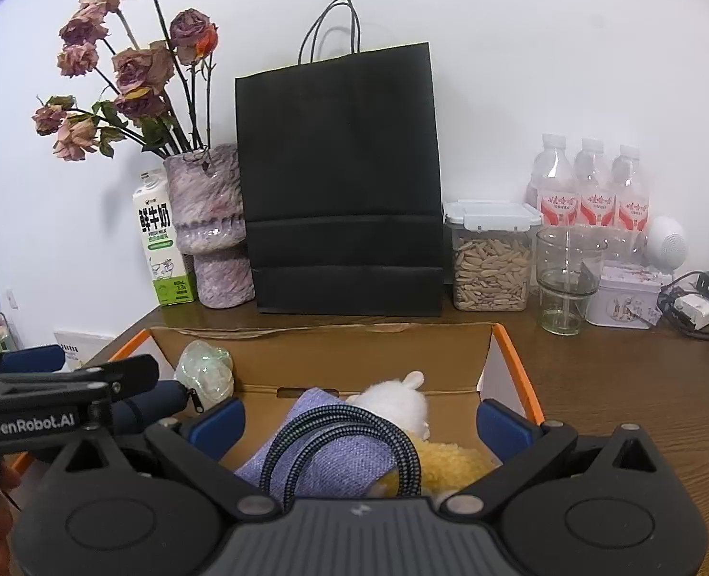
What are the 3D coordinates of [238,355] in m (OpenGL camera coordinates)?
(-0.105, -0.060, -0.306)

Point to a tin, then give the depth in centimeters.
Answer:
[626,296], 33.6 centimeters

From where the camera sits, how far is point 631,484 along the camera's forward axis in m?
0.046

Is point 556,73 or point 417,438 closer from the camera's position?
point 417,438

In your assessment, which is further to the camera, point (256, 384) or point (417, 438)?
point (256, 384)

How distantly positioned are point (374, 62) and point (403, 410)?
351 mm

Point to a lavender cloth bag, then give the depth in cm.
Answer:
(331, 453), 17.6 cm

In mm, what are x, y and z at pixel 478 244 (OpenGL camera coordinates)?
(142, 51, -391)

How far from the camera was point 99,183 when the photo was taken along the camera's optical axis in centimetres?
62.3

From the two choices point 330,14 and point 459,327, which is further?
point 330,14

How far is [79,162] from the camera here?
0.618 meters

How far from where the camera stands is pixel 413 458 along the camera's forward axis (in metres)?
0.155

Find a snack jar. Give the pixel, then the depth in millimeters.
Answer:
[492,259], 392 millimeters

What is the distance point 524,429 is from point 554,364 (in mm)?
262

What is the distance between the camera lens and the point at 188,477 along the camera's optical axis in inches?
2.35

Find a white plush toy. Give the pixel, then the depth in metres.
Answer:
(398, 401), 0.221 metres

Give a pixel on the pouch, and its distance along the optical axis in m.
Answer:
[156,401], 0.218 m

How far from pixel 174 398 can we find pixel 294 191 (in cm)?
27.8

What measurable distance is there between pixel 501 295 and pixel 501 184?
0.165 metres

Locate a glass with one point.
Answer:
(563, 282)

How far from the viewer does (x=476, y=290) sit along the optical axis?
16.35 inches

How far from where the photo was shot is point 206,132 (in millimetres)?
453

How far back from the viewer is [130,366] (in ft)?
0.466
